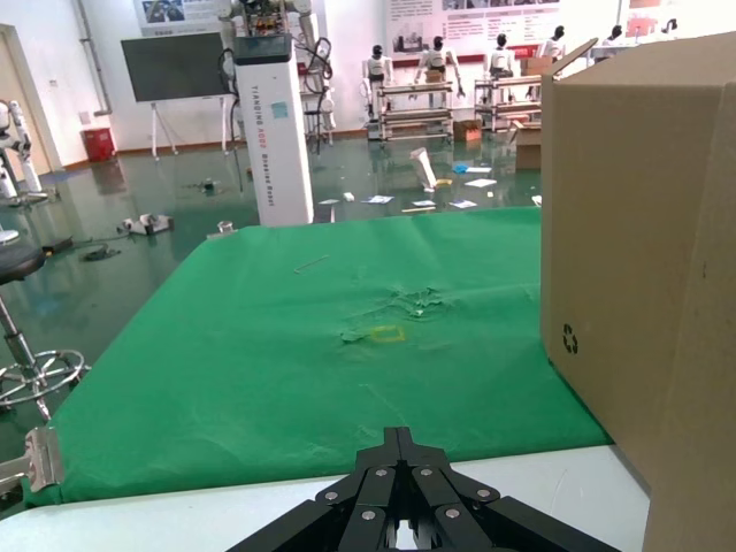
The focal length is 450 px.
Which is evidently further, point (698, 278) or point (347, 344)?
point (347, 344)

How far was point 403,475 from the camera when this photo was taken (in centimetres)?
13.5

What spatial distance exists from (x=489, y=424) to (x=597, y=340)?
0.363 feet

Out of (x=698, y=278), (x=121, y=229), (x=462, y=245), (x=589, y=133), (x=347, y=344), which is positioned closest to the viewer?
(x=698, y=278)

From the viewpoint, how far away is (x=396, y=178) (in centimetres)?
430.2

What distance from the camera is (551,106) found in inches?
13.63

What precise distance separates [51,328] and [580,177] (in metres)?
2.56

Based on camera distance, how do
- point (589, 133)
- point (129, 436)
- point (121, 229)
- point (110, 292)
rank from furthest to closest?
point (121, 229) → point (110, 292) → point (129, 436) → point (589, 133)

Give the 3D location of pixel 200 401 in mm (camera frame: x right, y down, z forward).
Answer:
(-157, 123, 430)

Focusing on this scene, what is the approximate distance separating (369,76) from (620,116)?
18.875ft

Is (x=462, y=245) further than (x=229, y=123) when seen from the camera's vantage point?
No

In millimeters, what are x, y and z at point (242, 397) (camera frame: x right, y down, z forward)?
(-118, 119, 433)

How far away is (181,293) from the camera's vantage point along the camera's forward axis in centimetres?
64.3

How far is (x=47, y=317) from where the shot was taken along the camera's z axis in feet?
7.60

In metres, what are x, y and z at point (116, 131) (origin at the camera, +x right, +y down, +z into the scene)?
(-3.371, -1.931, 6.076)

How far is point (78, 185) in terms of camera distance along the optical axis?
505.9cm

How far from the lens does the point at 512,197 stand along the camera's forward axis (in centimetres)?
349.0

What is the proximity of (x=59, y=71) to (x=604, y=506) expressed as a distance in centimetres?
673.6

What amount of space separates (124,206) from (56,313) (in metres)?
1.99

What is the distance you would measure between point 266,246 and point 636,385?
2.060 feet

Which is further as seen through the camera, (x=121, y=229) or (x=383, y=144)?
(x=383, y=144)

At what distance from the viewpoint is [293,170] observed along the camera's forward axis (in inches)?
104.71

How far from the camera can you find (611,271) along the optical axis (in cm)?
30.3
